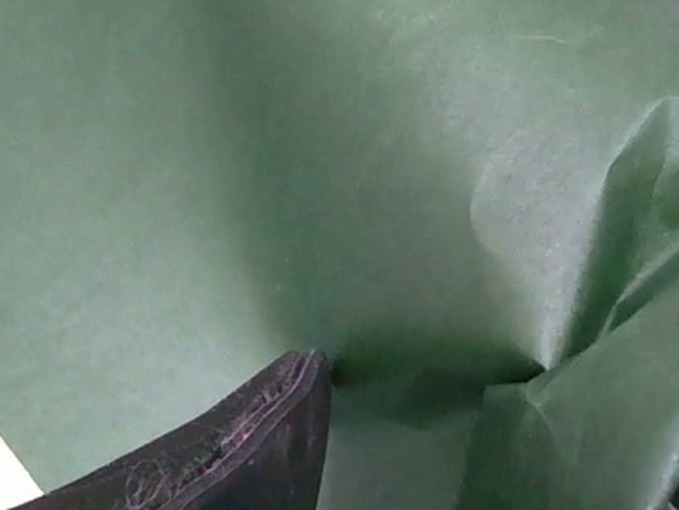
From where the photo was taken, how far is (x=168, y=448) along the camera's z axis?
0.329 ft

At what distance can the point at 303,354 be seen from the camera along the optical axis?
14.2 centimetres

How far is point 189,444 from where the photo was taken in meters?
0.100

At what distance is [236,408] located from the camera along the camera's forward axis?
0.374 ft

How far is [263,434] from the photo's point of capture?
10.6 centimetres
